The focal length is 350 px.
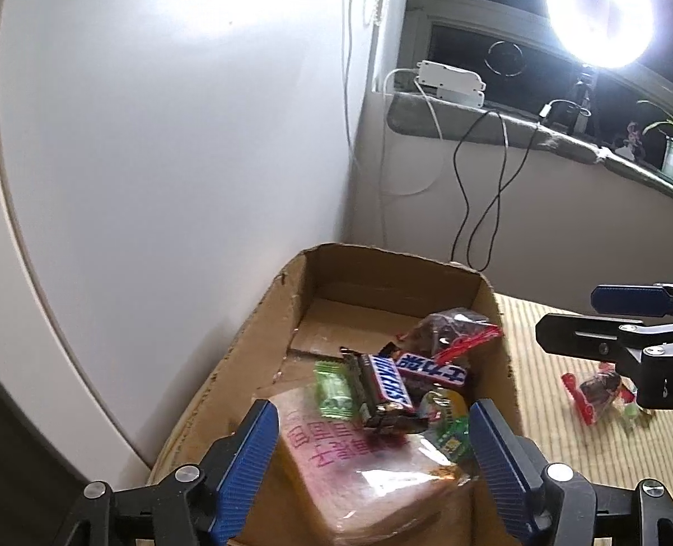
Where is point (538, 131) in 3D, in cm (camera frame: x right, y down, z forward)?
(36.2, -27.7, 52.5)

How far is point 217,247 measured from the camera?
26.7cm

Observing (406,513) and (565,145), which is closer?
(406,513)

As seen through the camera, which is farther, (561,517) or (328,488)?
(328,488)

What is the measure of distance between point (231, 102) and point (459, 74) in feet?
1.775

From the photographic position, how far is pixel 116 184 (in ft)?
0.485

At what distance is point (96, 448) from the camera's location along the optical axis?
5.34 inches

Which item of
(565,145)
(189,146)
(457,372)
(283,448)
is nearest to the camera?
(283,448)

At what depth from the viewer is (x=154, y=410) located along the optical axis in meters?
0.202

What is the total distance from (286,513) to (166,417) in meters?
0.117

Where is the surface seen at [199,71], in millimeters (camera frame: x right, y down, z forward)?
(-90, -130, 181)

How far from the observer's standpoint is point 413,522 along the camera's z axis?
0.140 m

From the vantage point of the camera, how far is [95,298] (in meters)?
0.147

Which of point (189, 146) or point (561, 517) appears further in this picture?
point (189, 146)

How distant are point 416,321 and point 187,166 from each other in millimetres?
240

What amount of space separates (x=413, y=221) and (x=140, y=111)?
606mm

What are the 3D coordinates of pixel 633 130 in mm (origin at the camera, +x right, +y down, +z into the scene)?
(1129, -621, 894)

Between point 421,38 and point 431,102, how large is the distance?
0.799 m

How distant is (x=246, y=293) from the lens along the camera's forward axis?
1.085 feet

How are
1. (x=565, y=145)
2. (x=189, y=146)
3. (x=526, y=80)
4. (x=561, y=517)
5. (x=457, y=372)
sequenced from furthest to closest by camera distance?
1. (x=526, y=80)
2. (x=565, y=145)
3. (x=457, y=372)
4. (x=189, y=146)
5. (x=561, y=517)

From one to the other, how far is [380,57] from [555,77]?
1.158 metres

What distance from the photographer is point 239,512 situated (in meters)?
0.071

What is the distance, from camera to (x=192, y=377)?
0.251 meters
